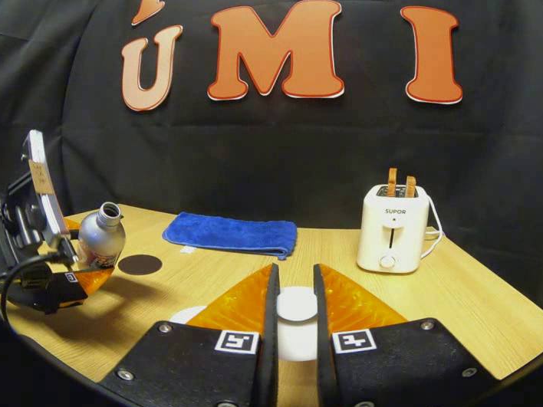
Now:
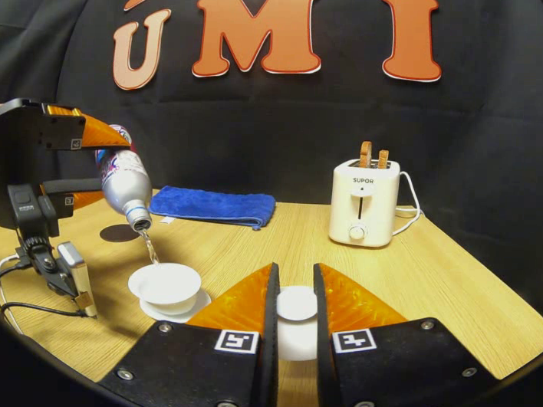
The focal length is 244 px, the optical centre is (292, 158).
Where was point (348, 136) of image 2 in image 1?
[371, 161]
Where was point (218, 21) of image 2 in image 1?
[235, 40]
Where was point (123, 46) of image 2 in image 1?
[133, 64]
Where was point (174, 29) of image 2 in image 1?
[186, 47]
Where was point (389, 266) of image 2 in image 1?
[419, 290]
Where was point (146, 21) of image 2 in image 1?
[156, 37]
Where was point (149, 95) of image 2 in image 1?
[162, 117]
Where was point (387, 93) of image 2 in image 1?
[410, 116]
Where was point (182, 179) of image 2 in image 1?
[199, 205]
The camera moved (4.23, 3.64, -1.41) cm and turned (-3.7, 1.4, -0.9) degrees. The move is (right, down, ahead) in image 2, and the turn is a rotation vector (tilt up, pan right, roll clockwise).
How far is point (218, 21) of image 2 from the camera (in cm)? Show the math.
Same point in image 1: (235, 40)
Lens distortion: too large to triangulate
Estimated depth: about 57.9 cm
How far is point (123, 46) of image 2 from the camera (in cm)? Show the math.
Same point in image 1: (133, 64)
Lens distortion: too large to triangulate
Estimated depth: about 64.8 cm
